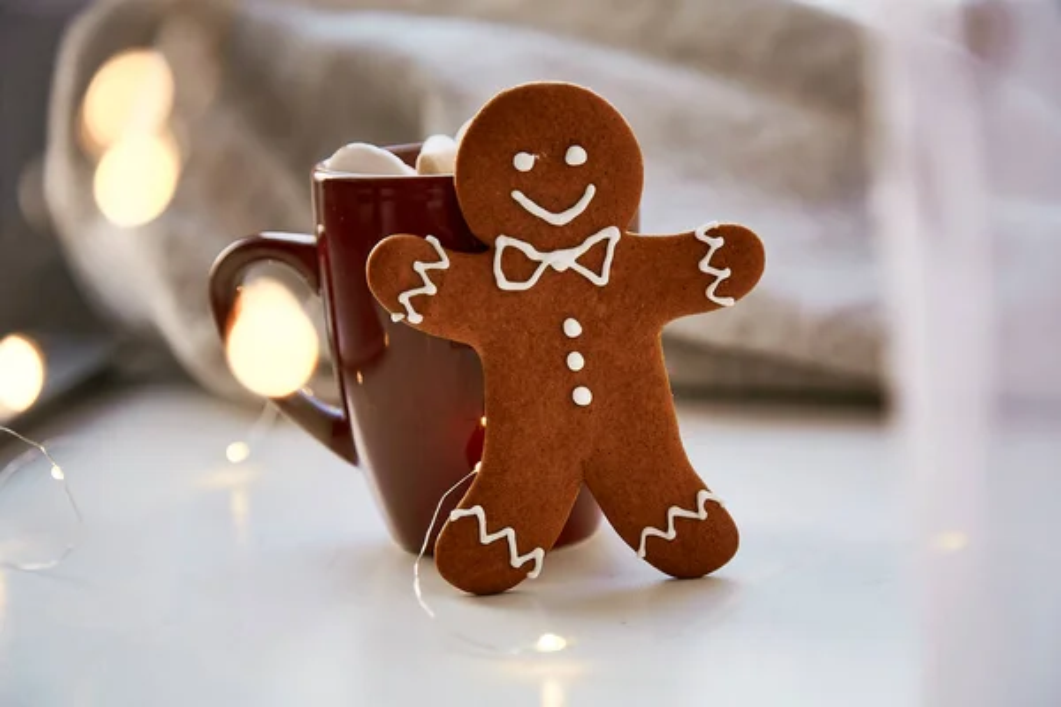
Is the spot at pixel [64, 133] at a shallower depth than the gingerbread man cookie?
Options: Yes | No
No

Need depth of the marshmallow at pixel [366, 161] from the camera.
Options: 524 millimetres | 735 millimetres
524 millimetres

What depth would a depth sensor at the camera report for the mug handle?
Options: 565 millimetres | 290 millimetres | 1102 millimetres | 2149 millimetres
565 millimetres

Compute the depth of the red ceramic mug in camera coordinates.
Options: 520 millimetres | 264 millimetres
520 millimetres

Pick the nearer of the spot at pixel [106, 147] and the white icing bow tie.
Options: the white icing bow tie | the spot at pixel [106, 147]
the white icing bow tie

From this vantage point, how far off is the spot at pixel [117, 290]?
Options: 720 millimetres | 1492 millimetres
720 millimetres

